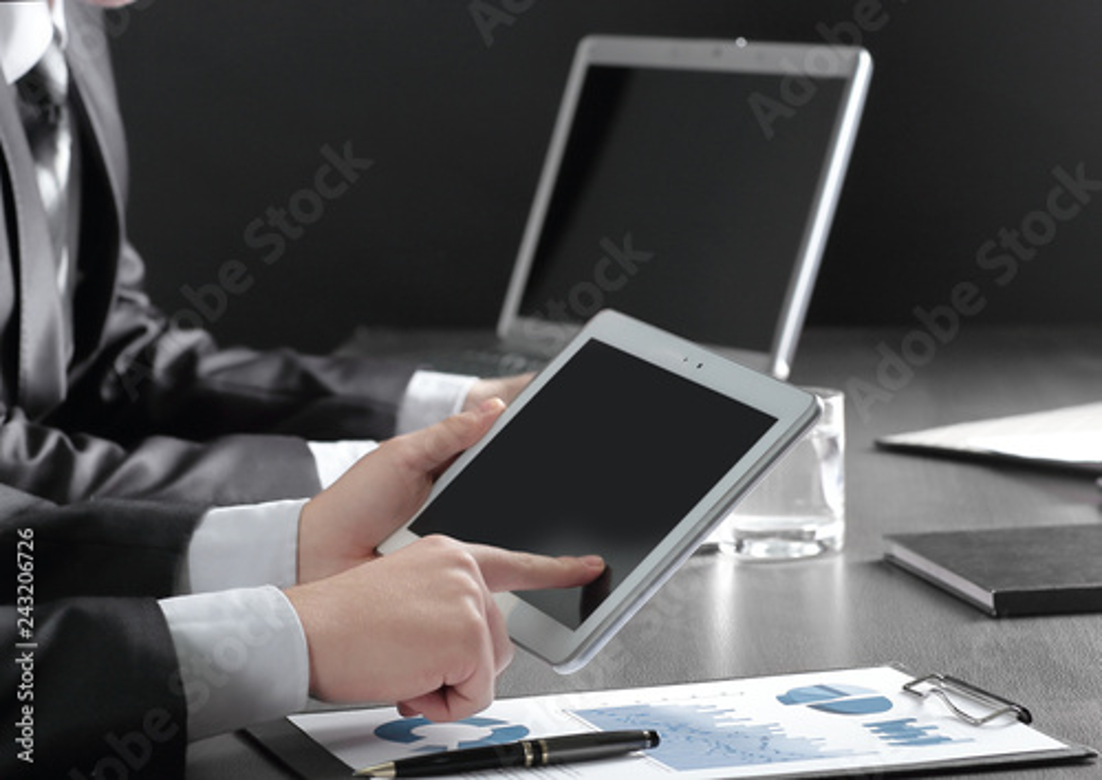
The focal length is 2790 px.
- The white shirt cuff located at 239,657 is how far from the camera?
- Its depth is about 139.5 cm.
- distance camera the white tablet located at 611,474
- The camera is 148.6 cm from the white tablet located at 611,474.
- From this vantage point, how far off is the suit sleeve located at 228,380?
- 205.4 cm.
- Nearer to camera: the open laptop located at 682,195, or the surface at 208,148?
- That would be the open laptop located at 682,195.
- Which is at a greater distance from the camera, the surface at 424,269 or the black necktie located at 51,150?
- The surface at 424,269 is the farther one.
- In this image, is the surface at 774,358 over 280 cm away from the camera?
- no
